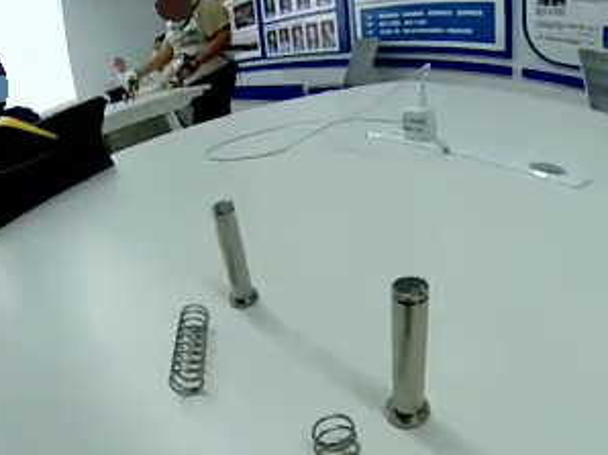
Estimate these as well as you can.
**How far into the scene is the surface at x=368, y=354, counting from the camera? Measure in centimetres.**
It's 18.4 centimetres away.

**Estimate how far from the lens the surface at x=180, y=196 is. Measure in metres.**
The depth is 0.439 metres.

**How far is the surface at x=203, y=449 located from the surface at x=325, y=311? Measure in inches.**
Somewhere around 3.8 inches.

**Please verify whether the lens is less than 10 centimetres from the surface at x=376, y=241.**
no

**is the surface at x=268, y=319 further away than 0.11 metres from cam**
yes

